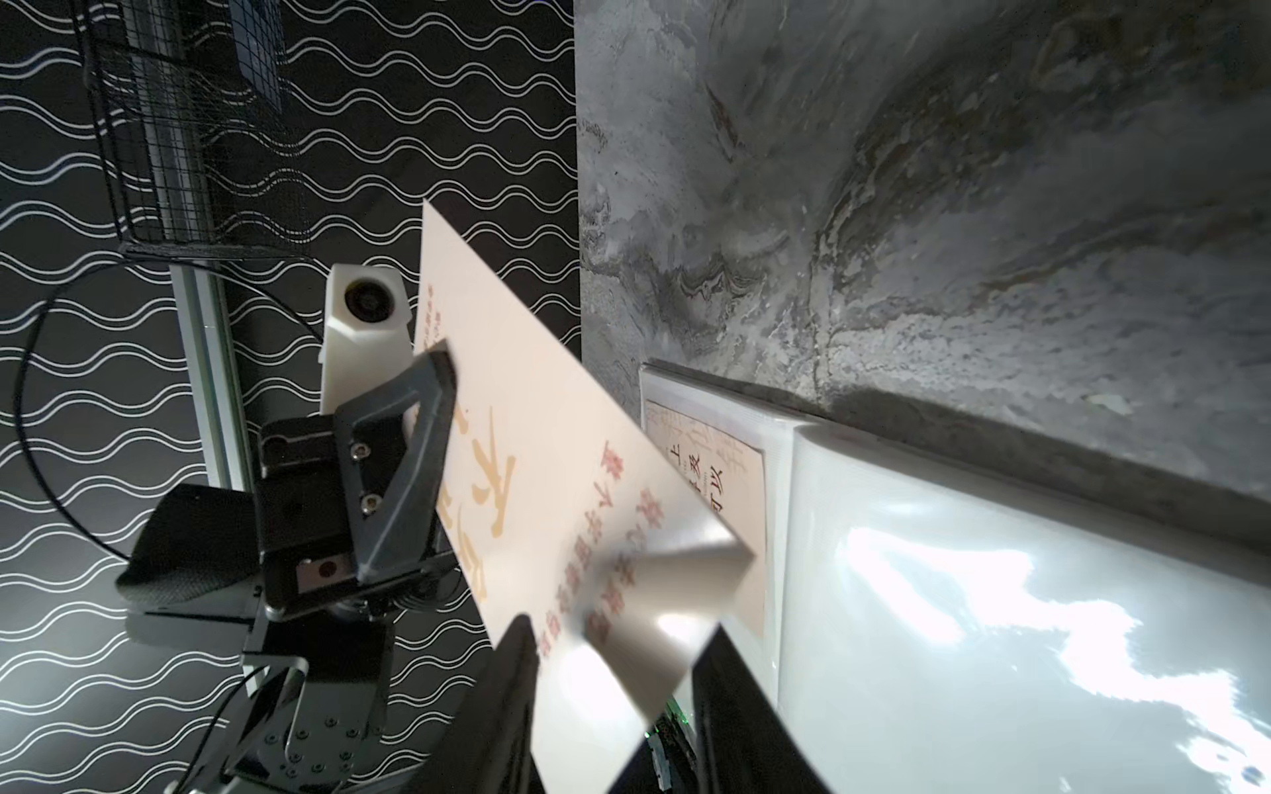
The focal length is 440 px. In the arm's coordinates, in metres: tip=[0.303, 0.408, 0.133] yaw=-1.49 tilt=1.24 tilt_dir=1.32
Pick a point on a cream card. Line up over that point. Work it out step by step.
Cream card: pixel (550, 448)
Spot straight below the gripper: (618, 641)
Offset right in the image ≈ -0.016 m
Offset up in the image ≈ 0.036 m
Image right, in the arm's axes = (cos(yaw), sin(yaw)) = (cos(-1.49), sin(-1.49)) = (0.081, -0.997)
Image up, in the arm's axes = (-sin(yaw), cos(yaw)) = (0.997, 0.081)
Move = offset right × image right + offset up × image up = -0.016 × (0.081, -0.997) + 0.036 × (0.997, 0.081) = (0.035, 0.019) m
New position = tip + move = (0.303, 0.408) + (0.035, 0.019) = (0.338, 0.427) m
Distance to move = √(0.035² + 0.019²) = 0.040 m
Lined up already (within 0.02 m)? 0.040 ≥ 0.02, so no
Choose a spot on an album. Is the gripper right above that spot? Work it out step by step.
Album: pixel (962, 618)
Spot straight below the gripper: (618, 641)
Offset right in the image ≈ 0.005 m
Offset up in the image ≈ -0.015 m (as if seen from straight overhead; perspective puts the point's pixel above the landing spot)
Image right, in the arm's axes = (cos(yaw), sin(yaw)) = (cos(-1.49), sin(-1.49)) = (0.081, -0.997)
Image up, in the arm's axes = (-sin(yaw), cos(yaw)) = (0.997, 0.081)
Move = offset right × image right + offset up × image up = 0.005 × (0.081, -0.997) + (-0.015) × (0.997, 0.081) = (-0.015, -0.006) m
New position = tip + move = (0.303, 0.408) + (-0.015, -0.006) = (0.288, 0.402) m
Distance to move = √((-0.015)² + (-0.006)²) = 0.016 m
Lined up (within 0.02 m)? 0.016 < 0.02, so yes
